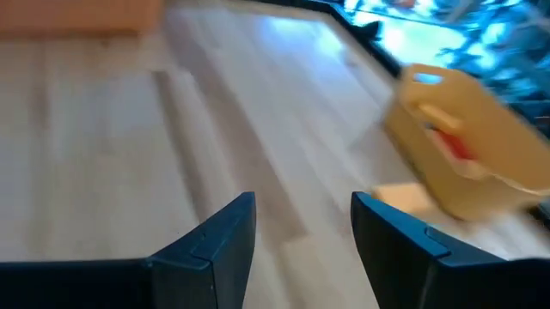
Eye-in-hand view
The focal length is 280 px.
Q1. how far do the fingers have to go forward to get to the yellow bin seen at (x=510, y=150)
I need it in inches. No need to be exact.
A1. 9 inches

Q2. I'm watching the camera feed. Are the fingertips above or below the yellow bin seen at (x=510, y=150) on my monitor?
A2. below

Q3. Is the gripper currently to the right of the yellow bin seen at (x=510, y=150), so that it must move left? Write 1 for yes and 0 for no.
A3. 0

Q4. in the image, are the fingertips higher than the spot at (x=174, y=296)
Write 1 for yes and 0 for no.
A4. 1

